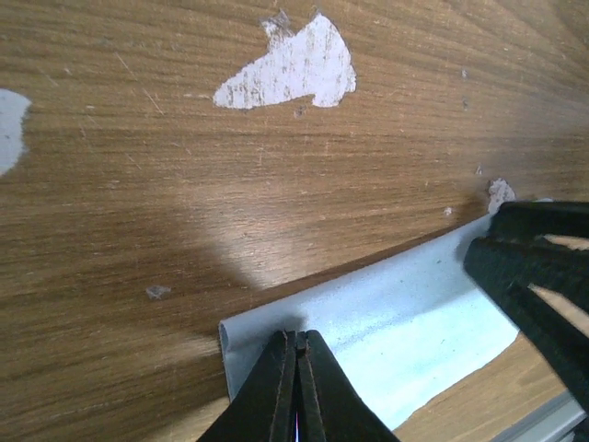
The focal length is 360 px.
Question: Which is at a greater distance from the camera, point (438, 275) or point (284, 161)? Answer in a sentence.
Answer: Of the pair point (438, 275) and point (284, 161), the one farther out is point (438, 275).

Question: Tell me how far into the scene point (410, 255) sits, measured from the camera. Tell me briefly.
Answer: Point (410, 255) is at a depth of 11.1 cm.

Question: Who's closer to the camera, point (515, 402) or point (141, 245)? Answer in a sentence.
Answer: In this photo, of point (515, 402) and point (141, 245), the one closer to the camera is point (141, 245).

